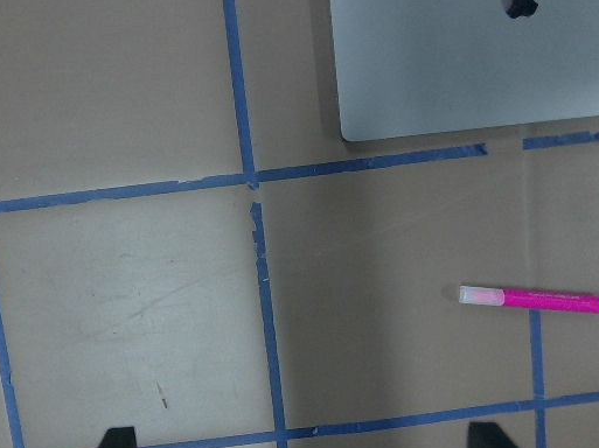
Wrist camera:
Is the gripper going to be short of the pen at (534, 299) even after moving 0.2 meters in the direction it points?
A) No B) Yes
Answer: B)
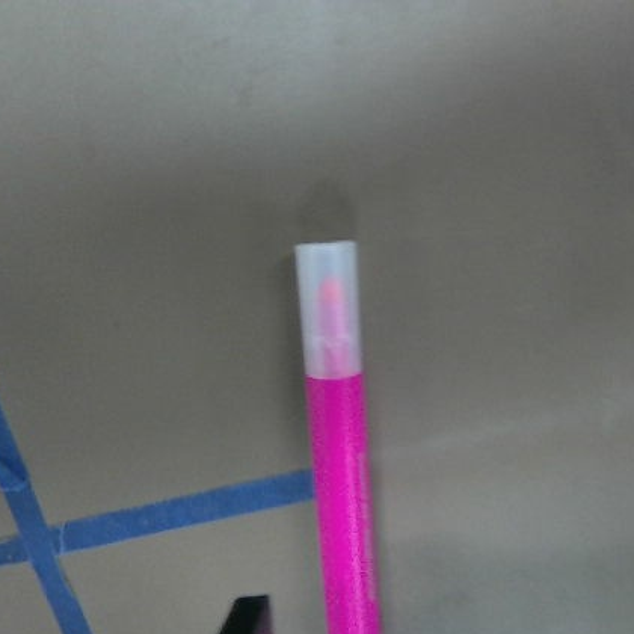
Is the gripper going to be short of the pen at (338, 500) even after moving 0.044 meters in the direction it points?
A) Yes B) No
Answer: A)
